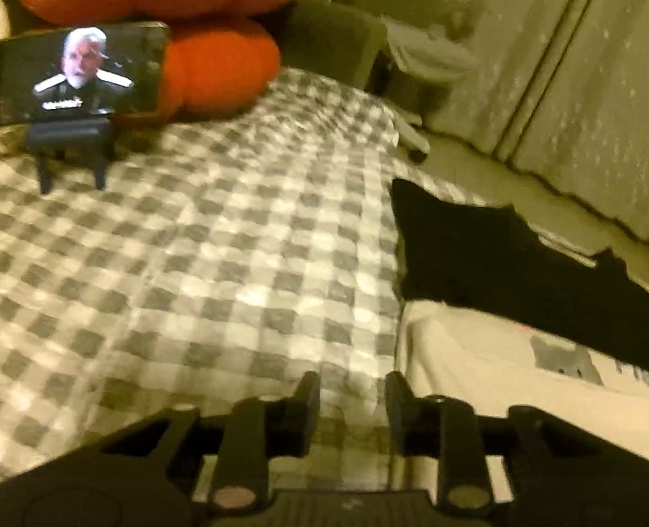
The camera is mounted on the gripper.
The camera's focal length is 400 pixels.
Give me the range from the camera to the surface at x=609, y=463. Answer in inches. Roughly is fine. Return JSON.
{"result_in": 2}
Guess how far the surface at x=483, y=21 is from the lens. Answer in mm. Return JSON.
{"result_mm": 1402}
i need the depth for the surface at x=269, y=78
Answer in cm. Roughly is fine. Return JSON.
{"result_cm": 45}
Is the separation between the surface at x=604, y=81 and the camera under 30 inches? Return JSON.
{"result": false}
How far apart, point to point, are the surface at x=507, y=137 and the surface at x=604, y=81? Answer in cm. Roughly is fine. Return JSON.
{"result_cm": 57}
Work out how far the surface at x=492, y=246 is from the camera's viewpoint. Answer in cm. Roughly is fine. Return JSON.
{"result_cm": 32}
